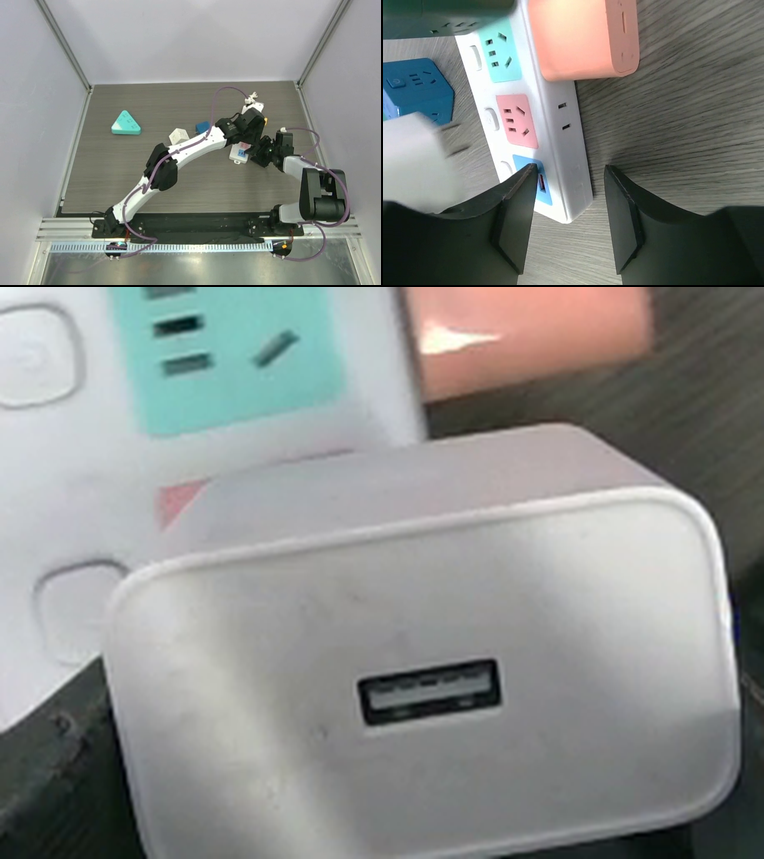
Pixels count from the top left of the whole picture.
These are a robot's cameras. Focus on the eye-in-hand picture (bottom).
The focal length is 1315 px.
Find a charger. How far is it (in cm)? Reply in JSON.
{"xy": [429, 654], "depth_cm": 11.1}
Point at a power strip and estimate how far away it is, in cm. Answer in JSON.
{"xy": [21, 441], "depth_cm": 20.4}
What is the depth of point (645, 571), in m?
0.111
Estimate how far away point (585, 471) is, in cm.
12.4
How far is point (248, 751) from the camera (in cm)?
11.0
